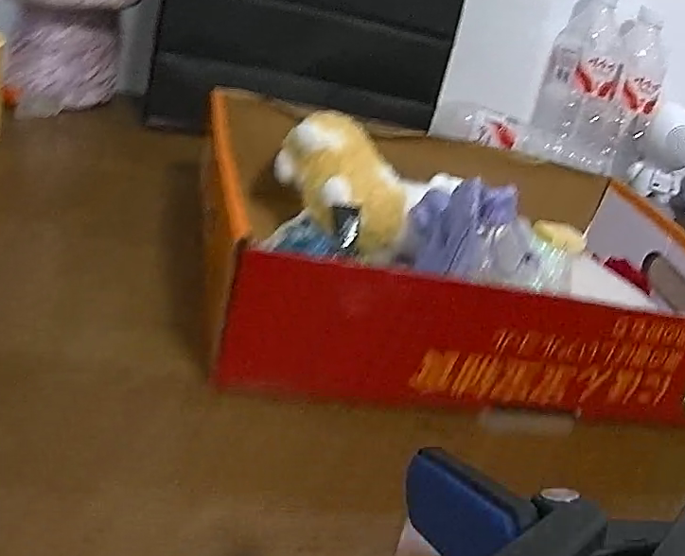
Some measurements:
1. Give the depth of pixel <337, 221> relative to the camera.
15.0 inches.
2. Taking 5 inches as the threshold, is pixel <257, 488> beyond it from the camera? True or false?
True.
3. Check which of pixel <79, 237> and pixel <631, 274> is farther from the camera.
Pixel <631, 274>.
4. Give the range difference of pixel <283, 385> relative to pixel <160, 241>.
-4.0 inches.
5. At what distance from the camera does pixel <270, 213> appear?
18.5 inches.
